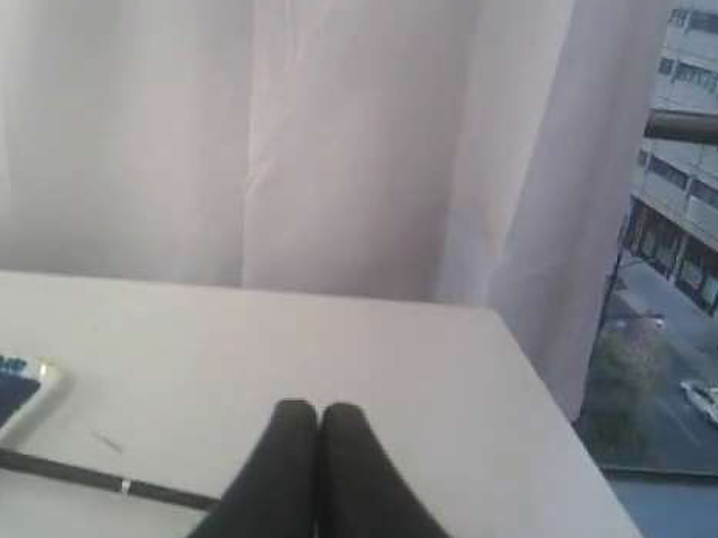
### The surface at (x=140, y=224) is how far from the camera?
734 mm.

### What depth does the camera see the surface at (x=17, y=172) at?
706 mm.

### Judge whether the surface at (x=460, y=367) lies more than 300 mm away from the camera.
Yes.

### Does the gap between the lens and the surface at (x=587, y=84) exceed 2000 mm?
No.

### How far off is the surface at (x=355, y=212) from whoever took this picture?
744 mm.

### Depth to the surface at (x=483, y=401), please.
615 mm.

